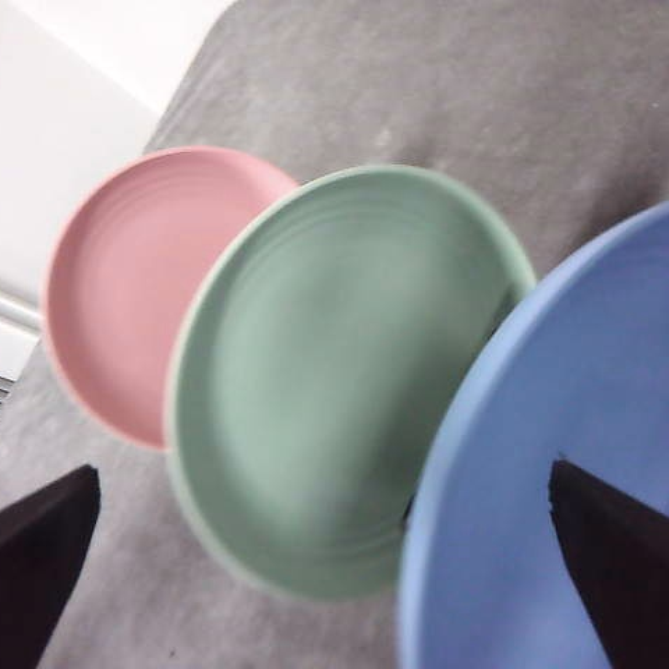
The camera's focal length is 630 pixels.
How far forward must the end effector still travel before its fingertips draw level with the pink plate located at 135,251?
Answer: 29.5 centimetres
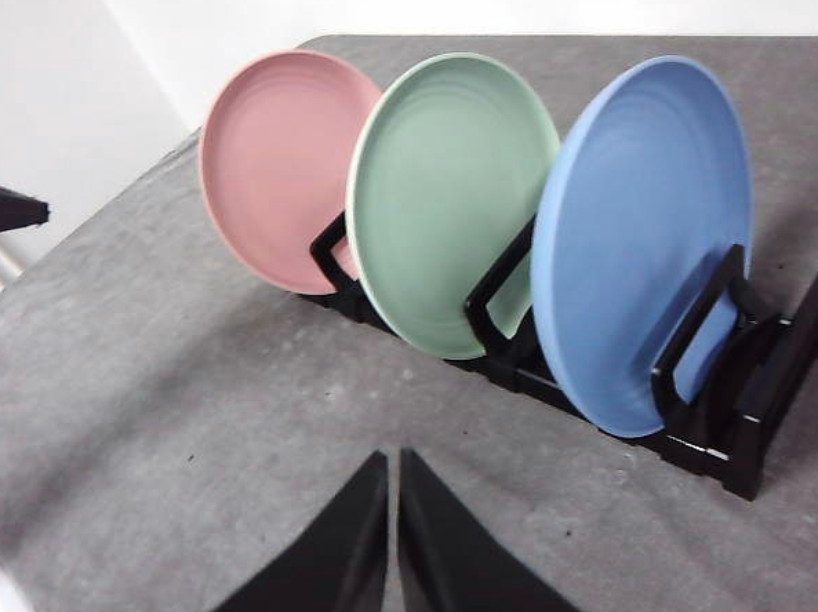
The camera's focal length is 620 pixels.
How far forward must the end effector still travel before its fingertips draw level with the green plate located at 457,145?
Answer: 33.3 centimetres
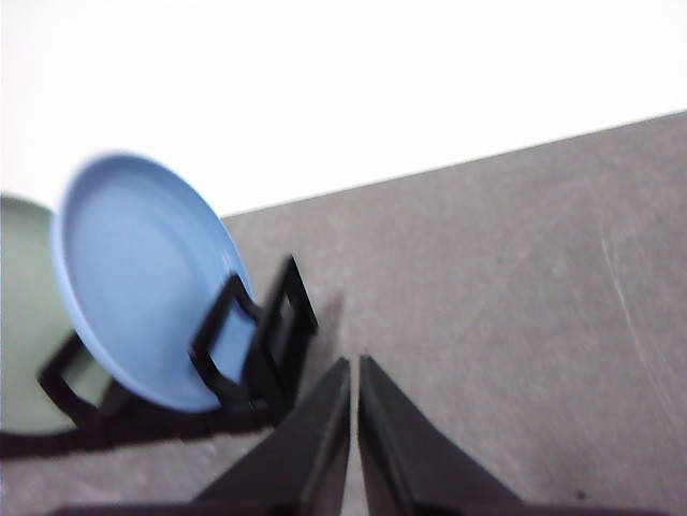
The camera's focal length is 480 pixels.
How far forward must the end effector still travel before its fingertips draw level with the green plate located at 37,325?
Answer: 25.8 centimetres
